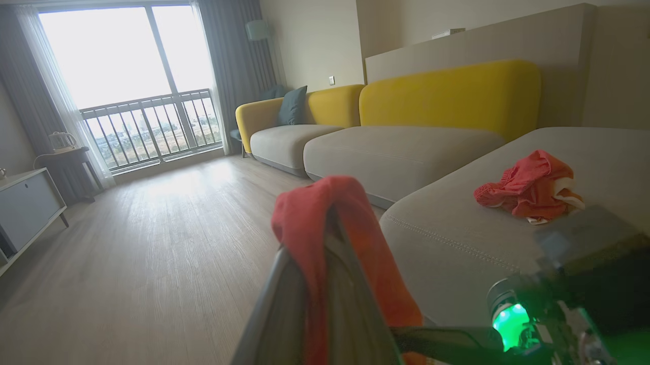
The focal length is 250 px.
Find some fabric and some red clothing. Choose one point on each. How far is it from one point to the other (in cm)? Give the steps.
Fabric: at (461, 245), depth ≈ 49.0 cm
Red clothing: at (531, 193), depth ≈ 45.8 cm
Difference in the image plane ≈ 15.9 cm
Depth difference = 49.0 - 45.8 = 3.2 cm
Straight-line distance = sqrt(difference in the image plane^2 + depth difference^2) = sqrt(15.9^2 + 3.2^2) = 16.2 cm
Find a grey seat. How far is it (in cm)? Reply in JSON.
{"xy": [278, 142], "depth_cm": 206.9}
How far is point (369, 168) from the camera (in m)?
1.239
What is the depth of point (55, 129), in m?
2.428
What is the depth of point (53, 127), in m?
2.410
